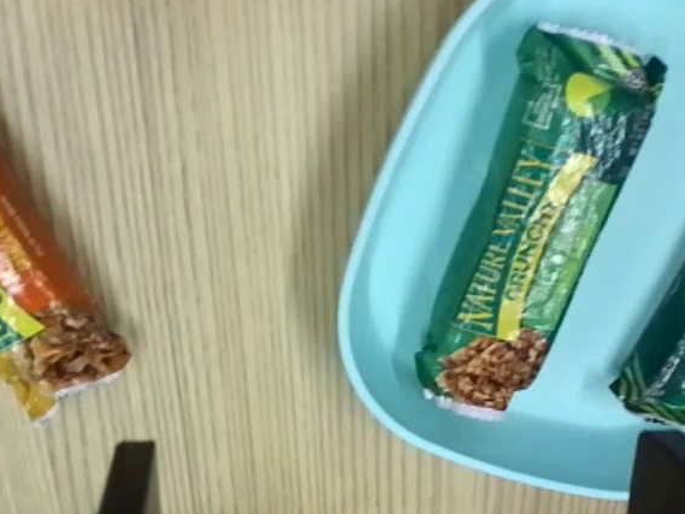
### Can you estimate how wide the green snack bar near (x=589, y=84) actually is, in metres? A rough figure will do. Just the number.
0.04

### How long is the green snack bar near (x=589, y=84) physically, in metres? A rough figure will do. Just the number.
0.13

### Checking: how far is the green snack bar near (x=589, y=84) from my camera right now, in metres? A rough figure will do. Just the number.
0.26

